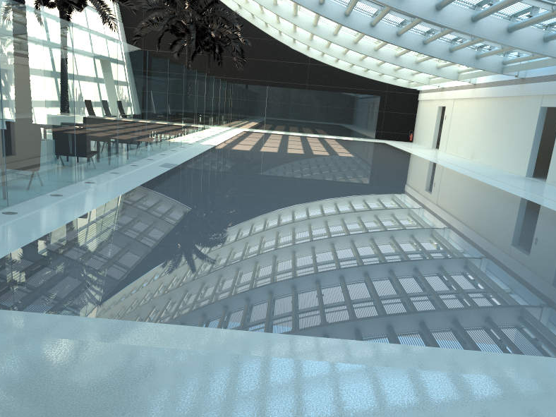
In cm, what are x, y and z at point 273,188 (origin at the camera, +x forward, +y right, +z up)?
(1337, -10, 41)

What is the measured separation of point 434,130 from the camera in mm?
35889

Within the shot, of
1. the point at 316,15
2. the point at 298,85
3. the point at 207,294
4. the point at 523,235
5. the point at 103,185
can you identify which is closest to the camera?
the point at 207,294

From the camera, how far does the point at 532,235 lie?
33.5 feet

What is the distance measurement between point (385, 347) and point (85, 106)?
29.3ft

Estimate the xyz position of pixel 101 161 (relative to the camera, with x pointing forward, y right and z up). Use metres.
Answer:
(12.89, -3.61, 0.94)

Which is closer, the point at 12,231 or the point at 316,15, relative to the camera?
the point at 12,231

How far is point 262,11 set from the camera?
111ft

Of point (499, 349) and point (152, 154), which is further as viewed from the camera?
point (152, 154)

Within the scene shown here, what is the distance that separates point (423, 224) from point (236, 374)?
7.18m

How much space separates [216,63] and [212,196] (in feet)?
103

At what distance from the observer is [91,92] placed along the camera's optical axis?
39.7 feet

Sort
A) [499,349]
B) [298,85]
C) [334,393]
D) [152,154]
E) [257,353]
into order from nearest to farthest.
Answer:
[334,393], [257,353], [499,349], [152,154], [298,85]

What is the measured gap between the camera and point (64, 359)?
379 cm

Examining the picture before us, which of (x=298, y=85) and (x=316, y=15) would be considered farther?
(x=298, y=85)

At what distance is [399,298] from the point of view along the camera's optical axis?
19.4 ft

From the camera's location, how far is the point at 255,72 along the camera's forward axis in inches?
1629

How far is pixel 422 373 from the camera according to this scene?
4.04 meters

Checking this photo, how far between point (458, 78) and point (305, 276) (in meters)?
24.4

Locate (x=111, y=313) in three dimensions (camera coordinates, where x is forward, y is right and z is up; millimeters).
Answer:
(4833, -1333, -832)

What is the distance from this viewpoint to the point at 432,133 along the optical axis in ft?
119

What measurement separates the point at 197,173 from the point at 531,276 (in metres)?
9.18

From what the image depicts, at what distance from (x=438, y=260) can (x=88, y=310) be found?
455 cm
